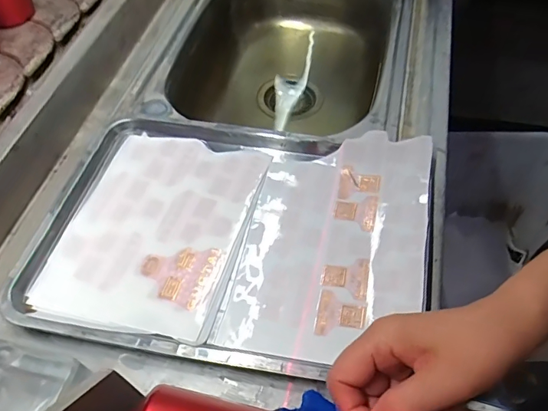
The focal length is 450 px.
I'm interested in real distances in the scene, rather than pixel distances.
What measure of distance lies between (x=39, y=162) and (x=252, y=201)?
26.9cm

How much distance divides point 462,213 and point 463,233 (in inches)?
2.59

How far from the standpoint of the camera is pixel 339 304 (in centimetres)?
40.5

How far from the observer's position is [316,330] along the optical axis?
1.272 feet

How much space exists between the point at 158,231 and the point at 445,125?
1.177ft

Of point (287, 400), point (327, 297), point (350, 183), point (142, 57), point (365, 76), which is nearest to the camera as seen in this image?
point (287, 400)

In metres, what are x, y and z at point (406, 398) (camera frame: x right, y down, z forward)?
(0.070, 0.102, 0.219)

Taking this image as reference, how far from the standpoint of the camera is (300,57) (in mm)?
801

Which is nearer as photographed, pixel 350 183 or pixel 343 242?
pixel 343 242

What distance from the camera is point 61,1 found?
718 mm

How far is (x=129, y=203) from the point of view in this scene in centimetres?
49.5

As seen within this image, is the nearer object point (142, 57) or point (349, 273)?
point (349, 273)

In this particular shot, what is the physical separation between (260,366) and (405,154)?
0.951 ft

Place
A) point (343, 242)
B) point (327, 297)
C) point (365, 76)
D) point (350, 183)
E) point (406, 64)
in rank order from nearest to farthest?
point (327, 297)
point (343, 242)
point (350, 183)
point (406, 64)
point (365, 76)

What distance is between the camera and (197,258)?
1.475 feet

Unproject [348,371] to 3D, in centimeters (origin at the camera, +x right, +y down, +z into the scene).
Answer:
(4.5, 9.9, 25.2)

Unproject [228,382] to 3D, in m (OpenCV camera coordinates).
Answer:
(-0.039, 0.152, 0.366)

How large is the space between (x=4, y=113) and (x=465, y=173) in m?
1.08

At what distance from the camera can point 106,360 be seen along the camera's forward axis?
1.252 feet

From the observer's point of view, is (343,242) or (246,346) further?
(343,242)

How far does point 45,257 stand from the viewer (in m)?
0.45

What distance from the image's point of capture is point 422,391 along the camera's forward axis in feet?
0.72

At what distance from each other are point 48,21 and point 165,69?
182mm
